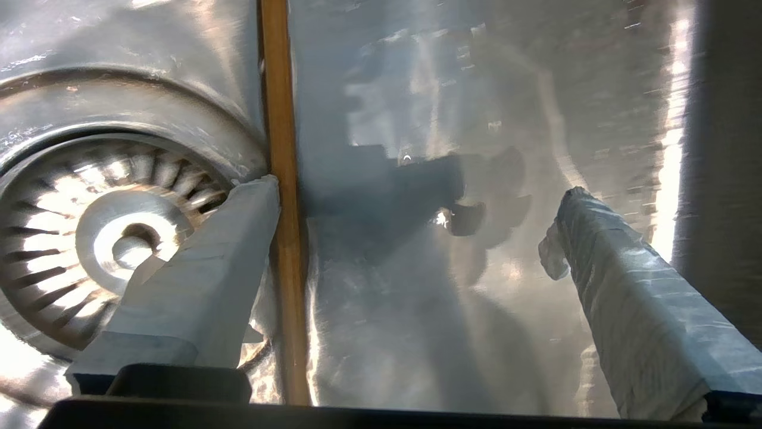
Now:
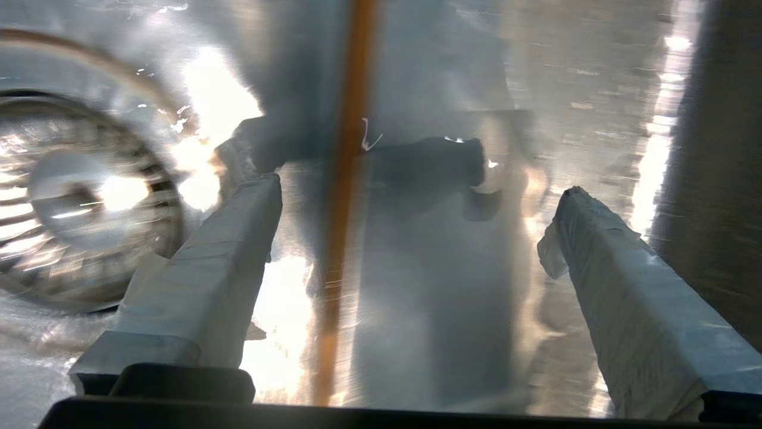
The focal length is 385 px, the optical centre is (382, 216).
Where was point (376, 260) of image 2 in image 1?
[435, 282]
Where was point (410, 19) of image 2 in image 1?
[460, 57]
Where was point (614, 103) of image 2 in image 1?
[631, 122]
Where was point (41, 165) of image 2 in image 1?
[111, 206]
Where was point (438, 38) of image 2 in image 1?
[484, 72]
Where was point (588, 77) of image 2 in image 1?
[609, 100]
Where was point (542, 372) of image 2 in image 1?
[593, 383]
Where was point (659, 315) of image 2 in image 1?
on the gripper
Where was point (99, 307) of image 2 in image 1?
hidden
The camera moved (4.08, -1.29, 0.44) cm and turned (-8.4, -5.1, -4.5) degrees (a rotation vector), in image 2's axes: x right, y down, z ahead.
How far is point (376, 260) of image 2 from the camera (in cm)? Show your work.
Same point in image 1: (435, 282)
Lens distortion: small
Without the rotation = (435, 282) rotated by (8.4, 5.1, 4.5) degrees = (466, 231)
Shift in x = 466 - 376 = 90 px
Pixels from centre = 466 - 382 = 84 px
Depth = (focal length * move right - pixels from centre * move ahead) / shift = (385 * 4.08 - 84 * 0.44) / 90 = (1570.8 - 36.96) / 90 = 1533.84 / 90 = 17.0 cm
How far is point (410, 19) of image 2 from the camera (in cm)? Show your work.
Same point in image 1: (460, 57)
Lens distortion: small
Without the rotation = (460, 57) rotated by (8.4, 5.1, 4.5) degrees = (520, -10)
Shift in x = 520 - 410 = 110 px
Pixels from centre = 520 - 382 = 138 px
Depth = (focal length * move right - pixels from centre * move ahead) / shift = (385 * 4.08 - 138 * 0.44) / 110 = (1570.8 - 60.72) / 110 = 1510.08 / 110 = 13.7 cm
